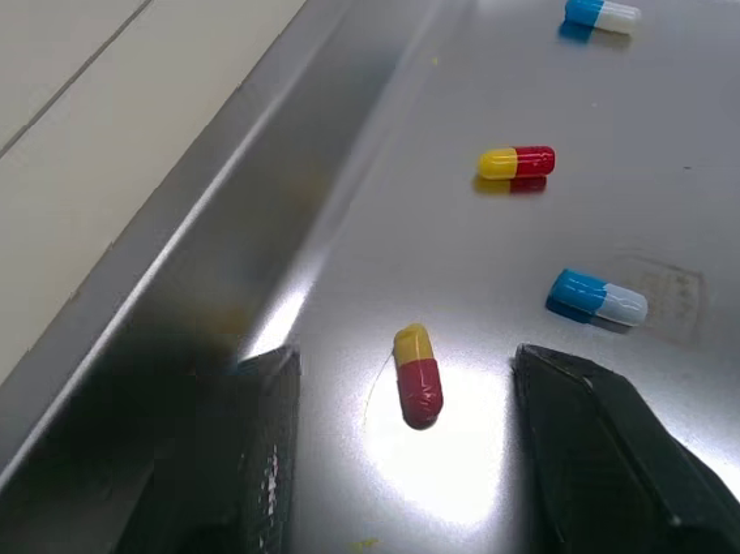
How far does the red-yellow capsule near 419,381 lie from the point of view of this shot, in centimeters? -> 9.7 cm.
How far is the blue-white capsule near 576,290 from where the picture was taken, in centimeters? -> 10.4 cm.
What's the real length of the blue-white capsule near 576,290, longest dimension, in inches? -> 0.8 in.
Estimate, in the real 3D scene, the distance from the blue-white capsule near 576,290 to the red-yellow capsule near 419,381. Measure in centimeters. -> 3.8 cm.
